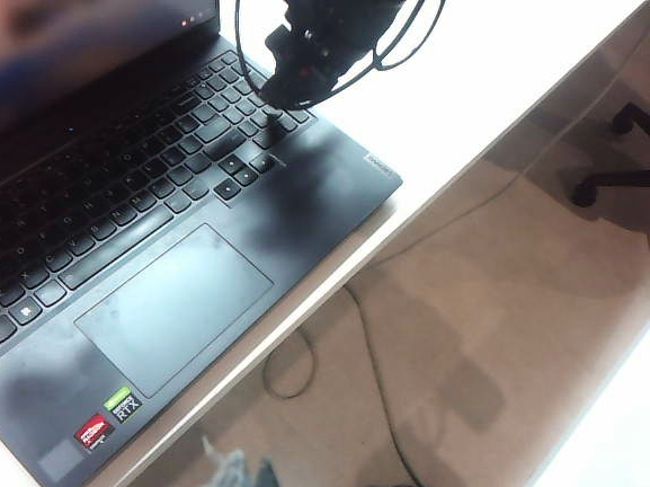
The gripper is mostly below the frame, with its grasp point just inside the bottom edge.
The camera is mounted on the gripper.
| lateral correction for the touchpad at x=171, y=304 | left |
| end effector approach offset of the touchpad at x=171, y=304 | 9.6 inches |
